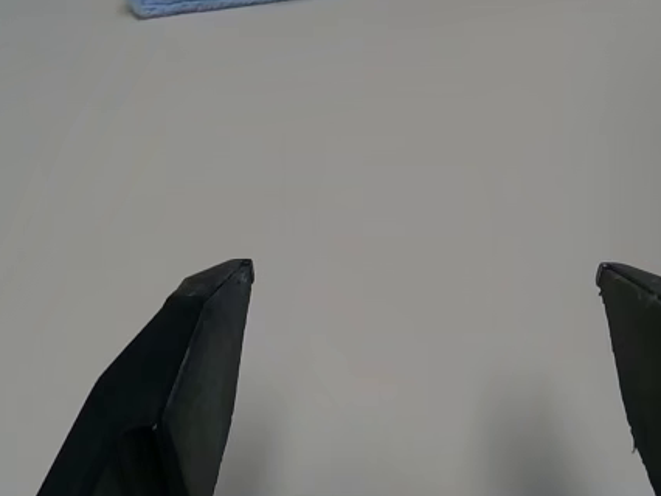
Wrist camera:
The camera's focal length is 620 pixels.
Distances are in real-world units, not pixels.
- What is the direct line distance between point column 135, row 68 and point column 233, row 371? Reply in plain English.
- It comes to 318 millimeters.
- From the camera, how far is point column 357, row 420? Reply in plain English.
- The camera is 191 millimeters from point column 357, row 420.
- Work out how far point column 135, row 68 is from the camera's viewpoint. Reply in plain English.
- Close to 381 millimeters.
